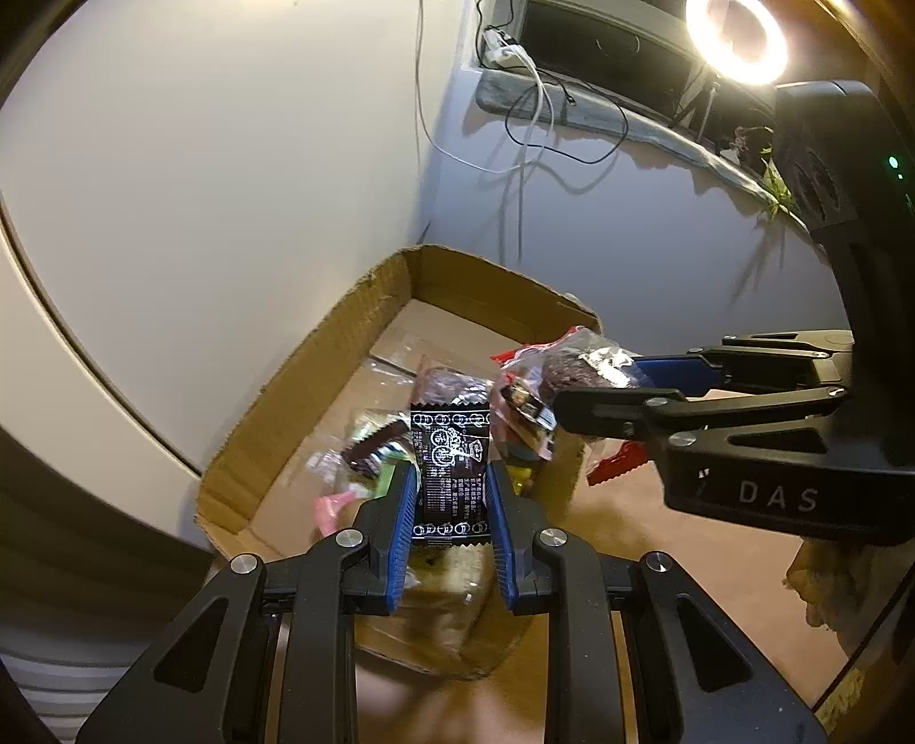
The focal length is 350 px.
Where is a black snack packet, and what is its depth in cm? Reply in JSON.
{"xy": [449, 435], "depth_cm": 11.9}
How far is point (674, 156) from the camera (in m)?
0.433
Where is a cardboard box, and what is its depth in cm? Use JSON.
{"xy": [436, 300], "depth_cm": 30.7}
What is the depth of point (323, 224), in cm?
24.6
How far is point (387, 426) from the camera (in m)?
0.190
